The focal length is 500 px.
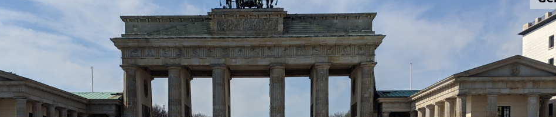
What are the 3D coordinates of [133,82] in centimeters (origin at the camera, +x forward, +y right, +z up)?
(4361, -1268, -211)

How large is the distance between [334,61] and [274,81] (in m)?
5.51

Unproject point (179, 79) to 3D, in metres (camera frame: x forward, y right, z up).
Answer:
(44.34, -8.72, -1.82)

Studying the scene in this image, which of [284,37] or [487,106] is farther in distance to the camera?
[284,37]

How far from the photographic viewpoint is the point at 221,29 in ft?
146

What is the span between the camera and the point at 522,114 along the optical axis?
119 ft

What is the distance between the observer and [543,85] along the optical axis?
35.0m

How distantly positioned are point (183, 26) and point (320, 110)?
14228mm

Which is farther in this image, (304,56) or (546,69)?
(304,56)

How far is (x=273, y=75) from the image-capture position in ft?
146

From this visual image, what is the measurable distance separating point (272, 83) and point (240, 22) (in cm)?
608

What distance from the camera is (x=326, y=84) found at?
4472 cm

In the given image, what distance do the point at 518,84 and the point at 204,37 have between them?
24162 millimetres

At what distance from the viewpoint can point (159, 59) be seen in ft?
144

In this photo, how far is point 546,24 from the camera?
146 ft

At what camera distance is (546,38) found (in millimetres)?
44922

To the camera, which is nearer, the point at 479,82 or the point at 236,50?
the point at 479,82

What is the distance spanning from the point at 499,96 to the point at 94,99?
32630 millimetres

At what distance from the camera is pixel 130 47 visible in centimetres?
4357

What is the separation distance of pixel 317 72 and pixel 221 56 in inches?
335

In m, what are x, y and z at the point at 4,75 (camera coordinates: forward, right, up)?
(32.77, -18.23, -1.14)
